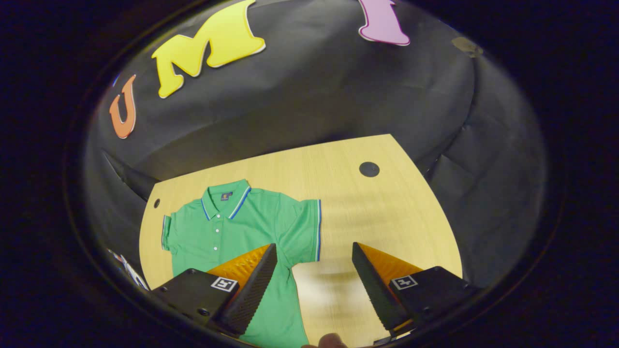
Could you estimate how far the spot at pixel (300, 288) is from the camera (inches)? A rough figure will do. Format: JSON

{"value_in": 9}

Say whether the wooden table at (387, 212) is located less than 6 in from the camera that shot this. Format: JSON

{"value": false}

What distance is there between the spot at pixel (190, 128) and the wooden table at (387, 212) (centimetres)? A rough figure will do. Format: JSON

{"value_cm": 58}

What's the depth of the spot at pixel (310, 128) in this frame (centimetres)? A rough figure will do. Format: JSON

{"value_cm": 43}

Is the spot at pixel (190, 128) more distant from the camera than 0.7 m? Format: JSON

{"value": false}

